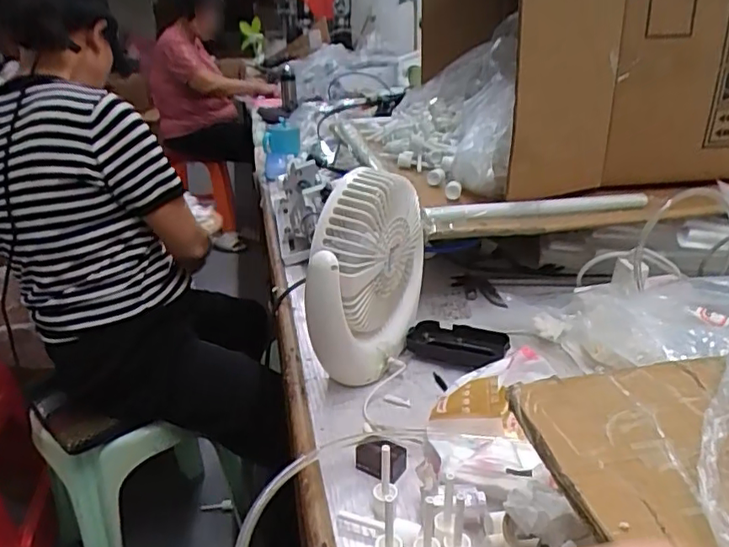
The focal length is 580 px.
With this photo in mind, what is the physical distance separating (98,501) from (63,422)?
6.09 inches

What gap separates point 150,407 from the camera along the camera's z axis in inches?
38.24

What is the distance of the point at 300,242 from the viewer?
3.031 ft

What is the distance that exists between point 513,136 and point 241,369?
1.919 feet

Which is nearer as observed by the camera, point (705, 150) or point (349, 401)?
point (349, 401)

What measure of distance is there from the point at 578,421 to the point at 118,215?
2.569 ft

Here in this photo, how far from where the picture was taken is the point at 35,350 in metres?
1.251

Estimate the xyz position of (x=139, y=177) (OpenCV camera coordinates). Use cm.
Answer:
(-34.6, -14.7, 89.3)

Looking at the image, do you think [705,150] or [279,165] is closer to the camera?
[705,150]

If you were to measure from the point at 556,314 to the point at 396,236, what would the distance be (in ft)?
0.727

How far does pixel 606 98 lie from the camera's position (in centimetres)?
76.5

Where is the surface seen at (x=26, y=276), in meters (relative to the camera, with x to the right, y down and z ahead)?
(-0.538, 0.005, 0.926)

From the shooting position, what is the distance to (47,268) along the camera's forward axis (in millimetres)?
901

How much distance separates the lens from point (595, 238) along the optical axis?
854 millimetres

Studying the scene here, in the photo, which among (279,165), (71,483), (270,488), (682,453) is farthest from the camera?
(279,165)

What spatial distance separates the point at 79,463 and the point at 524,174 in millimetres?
867

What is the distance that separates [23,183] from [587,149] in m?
0.812

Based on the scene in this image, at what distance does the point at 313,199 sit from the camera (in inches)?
35.56

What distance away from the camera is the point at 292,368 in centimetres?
63.7

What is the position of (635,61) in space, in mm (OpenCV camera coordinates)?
(359, -281, 769)

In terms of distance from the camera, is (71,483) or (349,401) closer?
(349,401)

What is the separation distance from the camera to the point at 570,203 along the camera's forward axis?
0.760m

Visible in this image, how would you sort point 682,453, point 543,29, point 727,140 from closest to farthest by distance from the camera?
1. point 682,453
2. point 543,29
3. point 727,140
